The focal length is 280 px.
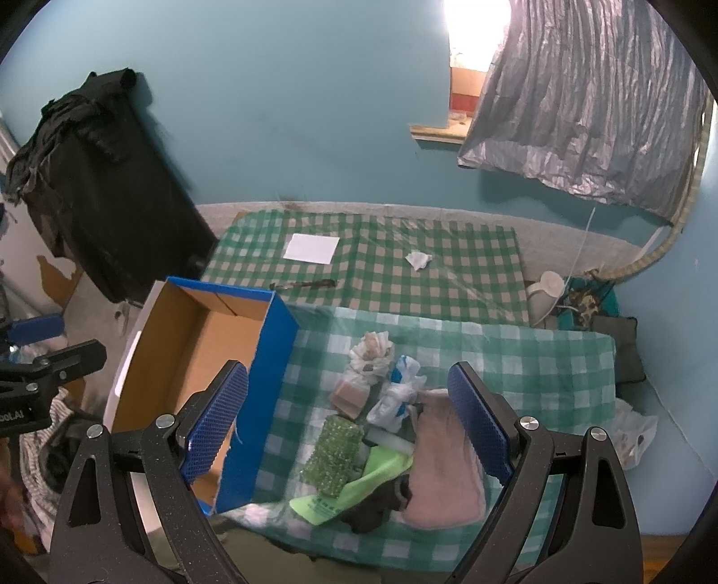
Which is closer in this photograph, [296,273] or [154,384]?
[154,384]

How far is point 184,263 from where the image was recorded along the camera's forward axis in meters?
1.180

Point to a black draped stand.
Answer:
(102, 179)

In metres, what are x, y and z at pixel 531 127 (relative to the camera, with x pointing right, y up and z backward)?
(0.489, 0.433, -0.520)

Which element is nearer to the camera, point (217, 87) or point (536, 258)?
point (217, 87)

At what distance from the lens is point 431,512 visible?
25.0cm

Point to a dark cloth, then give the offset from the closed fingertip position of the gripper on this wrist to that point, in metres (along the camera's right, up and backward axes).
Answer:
[378, 503], offset (0.037, -0.227, -0.139)

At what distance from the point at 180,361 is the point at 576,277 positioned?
1500mm

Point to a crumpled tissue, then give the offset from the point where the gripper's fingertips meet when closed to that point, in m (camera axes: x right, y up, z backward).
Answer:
(418,259), offset (0.229, 0.136, -0.749)

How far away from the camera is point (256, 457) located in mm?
327

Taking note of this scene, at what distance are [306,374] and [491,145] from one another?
27.68 inches

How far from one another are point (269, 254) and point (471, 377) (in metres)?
0.995

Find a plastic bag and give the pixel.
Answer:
[632, 430]

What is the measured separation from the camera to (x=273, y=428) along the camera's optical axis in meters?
0.368

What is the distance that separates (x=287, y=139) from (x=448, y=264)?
0.671 metres

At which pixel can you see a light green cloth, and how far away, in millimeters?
(350, 489), 292 millimeters

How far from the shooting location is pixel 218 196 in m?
1.098

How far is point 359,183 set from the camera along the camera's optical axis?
2.998ft

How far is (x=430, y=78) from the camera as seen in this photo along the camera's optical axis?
53.0 centimetres

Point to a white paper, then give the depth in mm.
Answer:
(311, 248), 987 mm

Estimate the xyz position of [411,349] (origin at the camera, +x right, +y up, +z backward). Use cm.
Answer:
(9.7, -8.9, -40.6)

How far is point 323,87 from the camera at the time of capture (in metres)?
0.619

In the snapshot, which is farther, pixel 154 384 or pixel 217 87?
pixel 217 87
